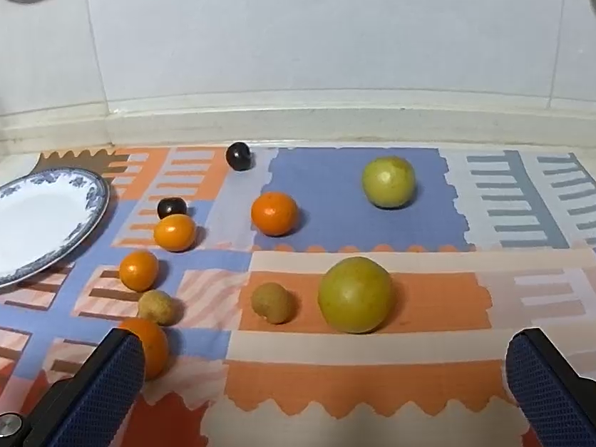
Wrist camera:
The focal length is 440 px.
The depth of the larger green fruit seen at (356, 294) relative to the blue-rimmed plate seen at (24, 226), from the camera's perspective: closer.
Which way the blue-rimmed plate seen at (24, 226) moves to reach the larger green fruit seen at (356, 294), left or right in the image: right.
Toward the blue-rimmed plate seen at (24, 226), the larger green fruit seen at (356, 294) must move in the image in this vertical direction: up.
